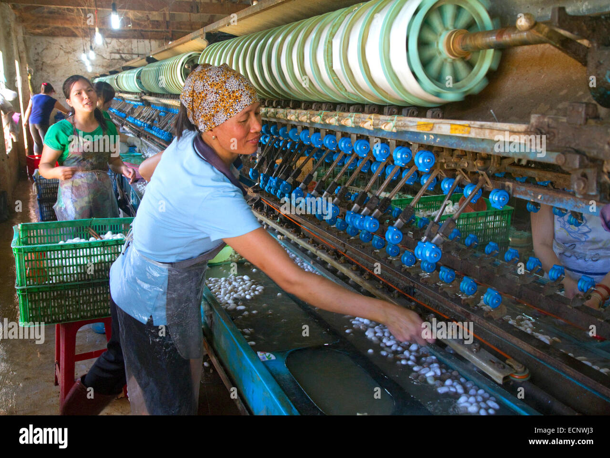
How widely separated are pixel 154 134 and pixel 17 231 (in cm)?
484

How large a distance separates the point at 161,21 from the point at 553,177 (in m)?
13.6

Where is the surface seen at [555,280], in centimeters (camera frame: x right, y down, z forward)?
(119, 25, 221)

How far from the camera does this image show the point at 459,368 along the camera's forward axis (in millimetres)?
1830

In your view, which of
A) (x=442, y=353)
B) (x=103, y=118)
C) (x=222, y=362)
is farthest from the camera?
(x=103, y=118)

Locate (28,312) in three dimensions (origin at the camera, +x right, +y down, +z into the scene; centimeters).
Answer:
(-146, 44, 247)

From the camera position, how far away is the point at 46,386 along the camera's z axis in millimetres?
3053

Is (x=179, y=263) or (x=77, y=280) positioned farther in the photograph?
(x=77, y=280)

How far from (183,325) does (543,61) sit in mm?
1627

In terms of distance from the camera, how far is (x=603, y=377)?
5.02 ft

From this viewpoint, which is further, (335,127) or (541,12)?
(335,127)

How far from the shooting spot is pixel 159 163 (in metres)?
1.63

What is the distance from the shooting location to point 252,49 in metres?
3.27

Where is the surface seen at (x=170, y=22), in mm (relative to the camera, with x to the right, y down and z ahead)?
(-3578, -5482, 12470)

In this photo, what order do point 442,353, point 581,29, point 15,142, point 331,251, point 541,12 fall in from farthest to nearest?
1. point 15,142
2. point 331,251
3. point 442,353
4. point 541,12
5. point 581,29

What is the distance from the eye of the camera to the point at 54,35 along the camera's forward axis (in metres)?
15.8

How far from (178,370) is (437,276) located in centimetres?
119

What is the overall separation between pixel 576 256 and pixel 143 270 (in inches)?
92.7

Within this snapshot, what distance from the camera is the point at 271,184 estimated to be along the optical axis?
3.54 m

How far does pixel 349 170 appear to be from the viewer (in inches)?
275

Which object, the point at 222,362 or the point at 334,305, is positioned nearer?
the point at 334,305

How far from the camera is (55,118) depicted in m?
9.00

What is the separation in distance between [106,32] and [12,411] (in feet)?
52.4
